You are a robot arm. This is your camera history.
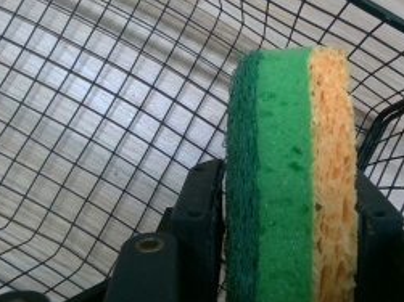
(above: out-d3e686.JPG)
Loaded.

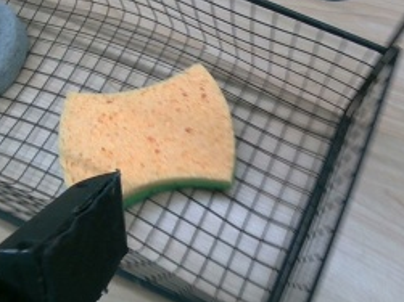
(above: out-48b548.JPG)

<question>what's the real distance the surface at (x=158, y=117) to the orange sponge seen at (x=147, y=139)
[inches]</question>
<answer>0.6</answer>
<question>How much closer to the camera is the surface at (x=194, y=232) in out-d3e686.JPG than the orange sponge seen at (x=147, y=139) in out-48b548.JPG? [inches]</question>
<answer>5.1</answer>
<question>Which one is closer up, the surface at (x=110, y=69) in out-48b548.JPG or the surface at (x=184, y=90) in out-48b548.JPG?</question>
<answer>surface at (x=184, y=90) in out-48b548.JPG</answer>
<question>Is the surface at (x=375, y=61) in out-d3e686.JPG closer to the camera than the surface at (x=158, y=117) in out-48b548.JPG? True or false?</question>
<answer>true</answer>
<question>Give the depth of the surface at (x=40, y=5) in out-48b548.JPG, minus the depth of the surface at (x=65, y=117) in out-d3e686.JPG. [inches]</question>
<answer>4.1</answer>
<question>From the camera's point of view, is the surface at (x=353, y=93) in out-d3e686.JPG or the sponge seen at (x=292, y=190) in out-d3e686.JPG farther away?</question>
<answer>surface at (x=353, y=93) in out-d3e686.JPG</answer>
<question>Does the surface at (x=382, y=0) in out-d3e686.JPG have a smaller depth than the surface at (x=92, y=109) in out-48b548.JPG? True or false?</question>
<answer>true</answer>
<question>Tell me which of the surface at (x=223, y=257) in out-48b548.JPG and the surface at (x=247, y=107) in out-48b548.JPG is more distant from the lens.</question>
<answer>surface at (x=247, y=107) in out-48b548.JPG</answer>
